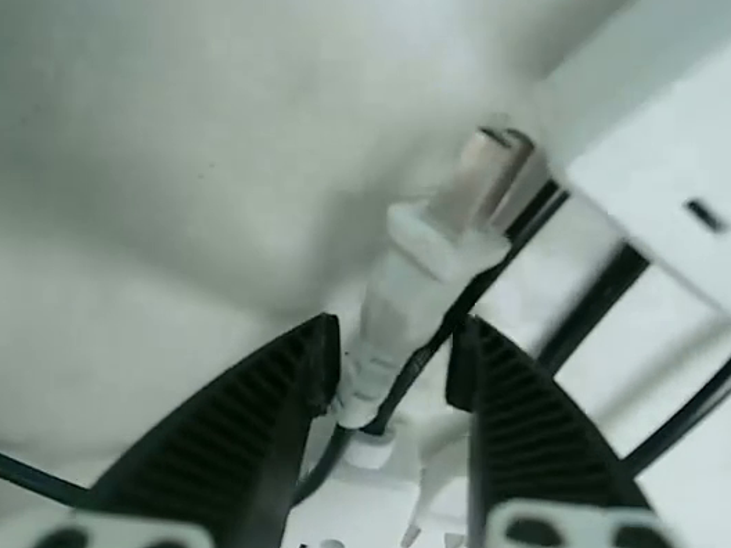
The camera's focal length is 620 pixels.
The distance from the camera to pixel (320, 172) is 10 cm.
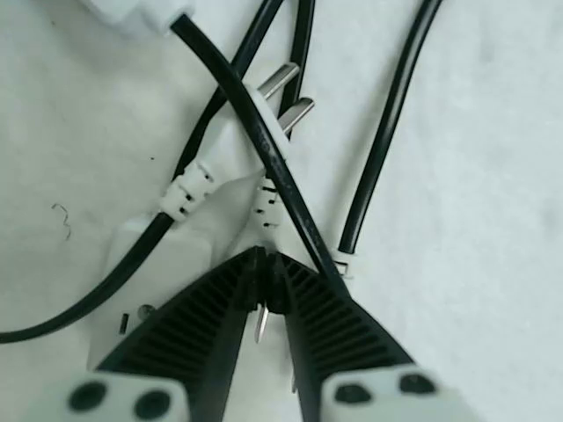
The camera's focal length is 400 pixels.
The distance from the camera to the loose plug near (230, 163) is 11 cm.
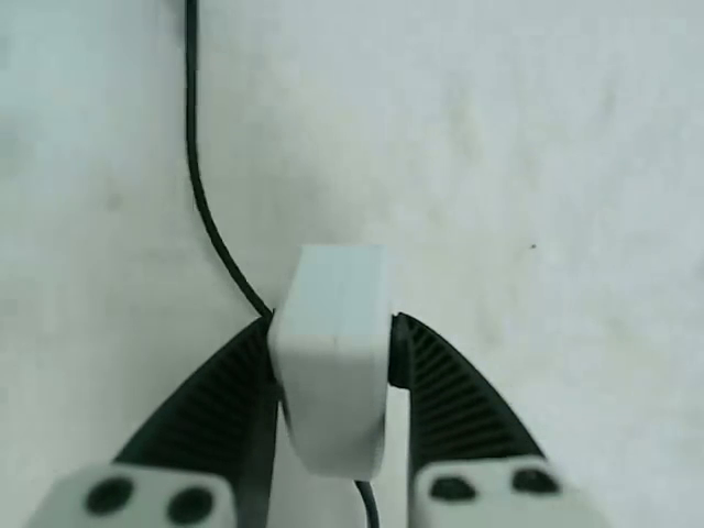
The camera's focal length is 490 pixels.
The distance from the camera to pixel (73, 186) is 19 cm.
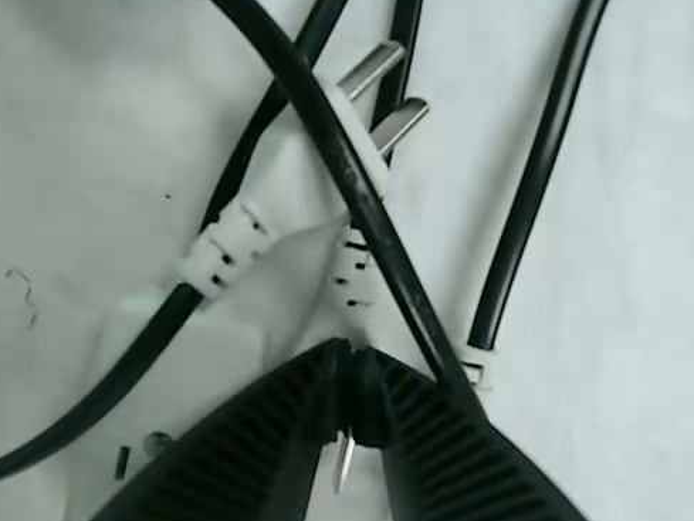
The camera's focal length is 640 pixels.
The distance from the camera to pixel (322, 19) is 12 cm.
